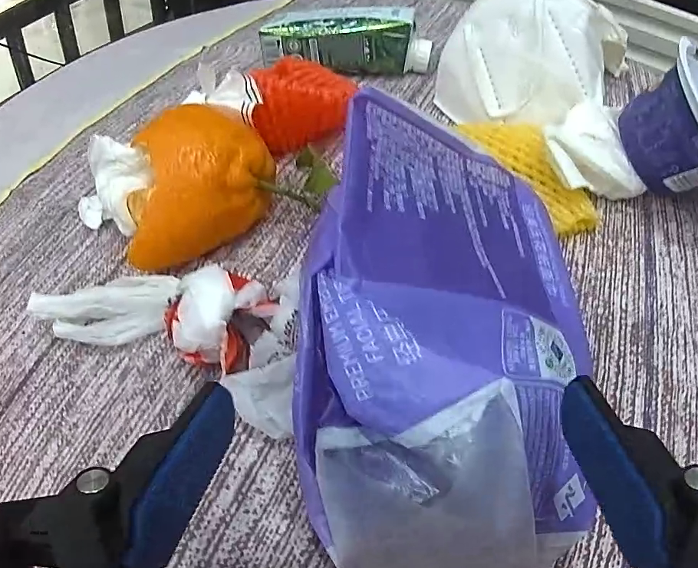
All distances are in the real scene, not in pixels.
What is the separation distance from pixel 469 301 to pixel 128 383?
0.453 ft

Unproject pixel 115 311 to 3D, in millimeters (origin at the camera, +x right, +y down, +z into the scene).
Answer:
(-100, 13, 183)

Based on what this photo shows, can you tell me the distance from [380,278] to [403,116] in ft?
0.24

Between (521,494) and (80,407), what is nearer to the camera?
(521,494)

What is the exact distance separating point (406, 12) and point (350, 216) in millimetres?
263

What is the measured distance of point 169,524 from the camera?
77 mm

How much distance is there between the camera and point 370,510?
0.330ft

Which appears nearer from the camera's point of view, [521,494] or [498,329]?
[521,494]

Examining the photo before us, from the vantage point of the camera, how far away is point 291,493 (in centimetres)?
14.5

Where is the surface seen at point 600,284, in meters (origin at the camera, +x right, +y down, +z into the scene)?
(0.113, 0.001, 0.192)

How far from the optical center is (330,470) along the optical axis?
10.3 centimetres

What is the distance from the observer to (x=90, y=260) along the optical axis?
226 mm

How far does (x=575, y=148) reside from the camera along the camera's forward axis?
0.20 metres

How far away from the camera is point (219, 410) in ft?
0.35

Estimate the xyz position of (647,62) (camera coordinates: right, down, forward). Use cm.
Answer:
(52.5, -39.2, 64.7)

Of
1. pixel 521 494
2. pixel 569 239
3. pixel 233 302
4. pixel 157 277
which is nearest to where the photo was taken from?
pixel 521 494

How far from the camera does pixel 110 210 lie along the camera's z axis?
0.22 metres

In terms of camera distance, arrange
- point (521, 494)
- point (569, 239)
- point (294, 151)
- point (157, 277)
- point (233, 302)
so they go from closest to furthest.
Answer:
1. point (521, 494)
2. point (233, 302)
3. point (157, 277)
4. point (569, 239)
5. point (294, 151)

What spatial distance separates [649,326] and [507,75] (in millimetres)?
169

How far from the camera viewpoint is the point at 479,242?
15.3cm

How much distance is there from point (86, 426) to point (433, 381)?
0.14 metres

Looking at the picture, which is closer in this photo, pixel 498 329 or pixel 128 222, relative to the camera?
pixel 498 329

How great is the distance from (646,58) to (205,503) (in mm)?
896
